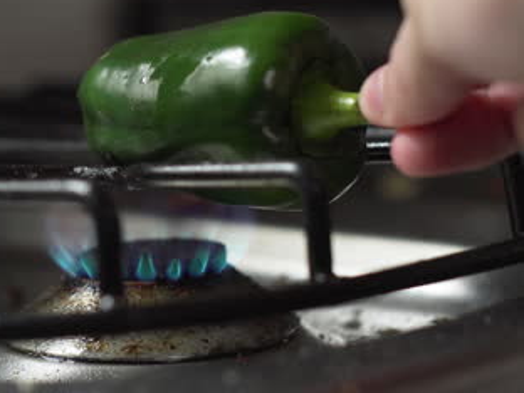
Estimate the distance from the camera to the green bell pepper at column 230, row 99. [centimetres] Close to 56.1 centimetres.
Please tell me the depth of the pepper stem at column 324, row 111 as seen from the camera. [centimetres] Maybe 54.8 centimetres.
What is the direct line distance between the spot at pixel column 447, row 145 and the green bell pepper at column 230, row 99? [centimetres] My estimate is 9.7 centimetres.
